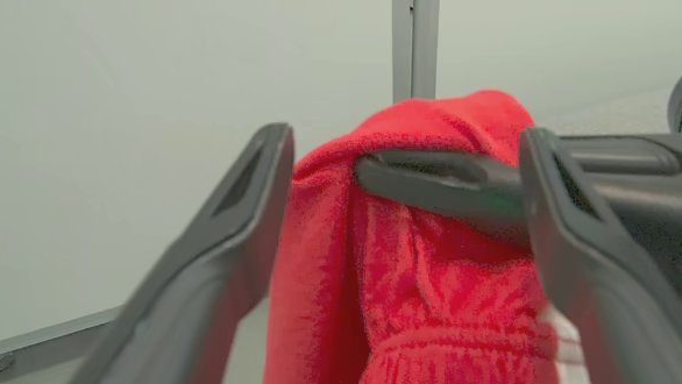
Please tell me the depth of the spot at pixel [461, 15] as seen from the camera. Around 89.4 centimetres.
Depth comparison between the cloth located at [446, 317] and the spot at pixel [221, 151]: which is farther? The spot at pixel [221, 151] is farther.
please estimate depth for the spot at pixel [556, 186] Maybe 9.6 centimetres.
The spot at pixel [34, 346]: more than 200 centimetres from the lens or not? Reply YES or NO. NO
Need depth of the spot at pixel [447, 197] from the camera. I'd say 12.2 centimetres.
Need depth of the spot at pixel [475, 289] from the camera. 12.0 centimetres.
